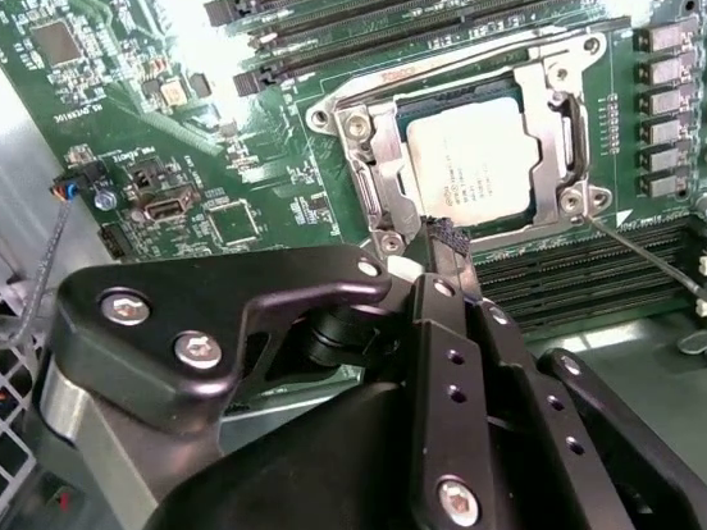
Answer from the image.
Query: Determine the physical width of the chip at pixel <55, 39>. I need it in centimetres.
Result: 1.2
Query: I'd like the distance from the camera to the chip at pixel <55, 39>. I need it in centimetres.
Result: 16.0
